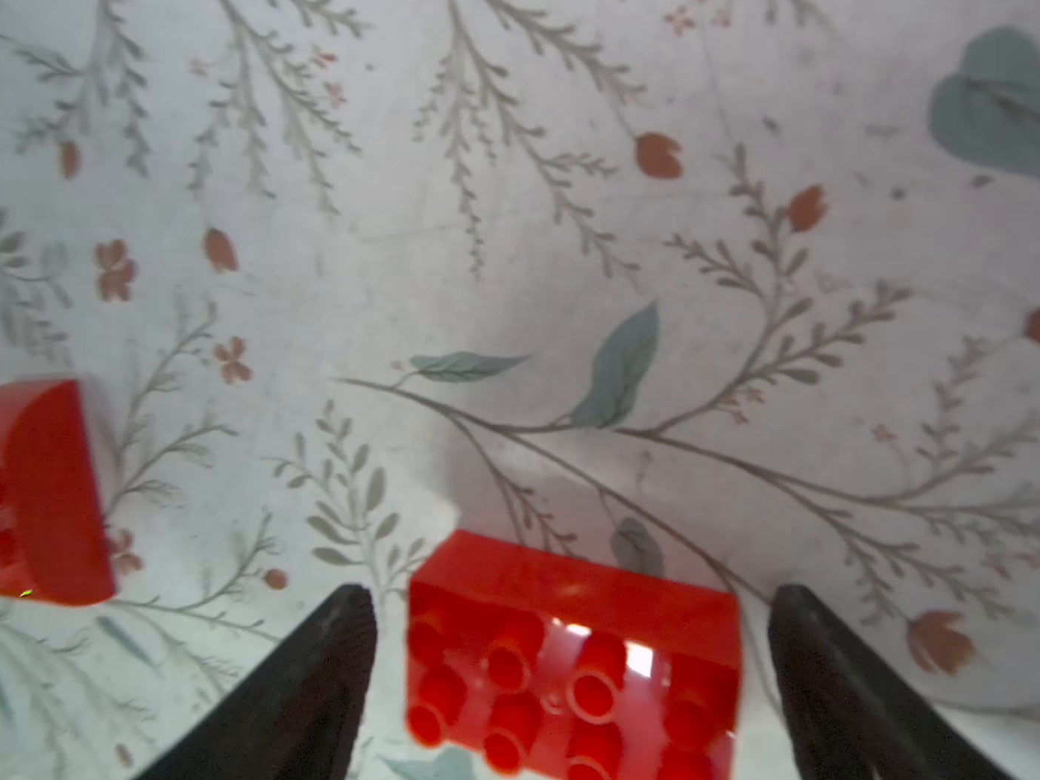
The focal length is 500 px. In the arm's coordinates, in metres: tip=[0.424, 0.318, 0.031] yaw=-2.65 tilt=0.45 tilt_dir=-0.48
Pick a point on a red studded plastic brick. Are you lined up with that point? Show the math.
Red studded plastic brick: pixel (574, 670)
Where the gripper would land: (573, 617)
Error right in the picture ≈ 0.002 m
Error up in the picture ≈ -0.005 m
Picture right, in the arm's axes = (cos(yaw), sin(yaw)) = (cos(-2.65), sin(-2.65)) = (-0.882, -0.472)
Picture up, in the arm's axes = (-sin(yaw), cos(yaw)) = (0.472, -0.882)
Move = error right × picture right + error up × picture up = 0.002 × (-0.882, -0.472) + (-0.005) × (0.472, -0.882) = (-0.004, 0.003) m
Goal = tip + move = (0.424, 0.318) + (-0.004, 0.003) = (0.420, 0.321) m
Distance to move = √((-0.004)² + 0.003²) = 0.005 m
Lined up (within 0.02 m)? 0.005 < 0.02, so yes
